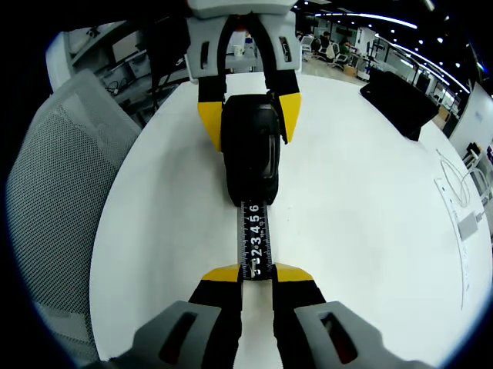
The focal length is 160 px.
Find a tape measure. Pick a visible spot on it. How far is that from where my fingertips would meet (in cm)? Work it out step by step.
Where the fingertips would meet: pixel (257, 263), depth ≈ 12.5 cm
Tape measure: pixel (254, 227), depth ≈ 13.3 cm
Forward = object depth − fingertip depth = 13.3 − 12.5 = 0.8 cm
Right of the fingertips ≈ -0.3 cm
Down from the fingertips ≈ -3.0 cm
Distance = √(forward² + right² + down²) = √(0.8² + (-0.3)² + (-3.0)²) = 3.1 cm
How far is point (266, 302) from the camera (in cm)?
10.7
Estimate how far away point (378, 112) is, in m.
0.296
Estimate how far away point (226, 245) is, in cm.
13.5
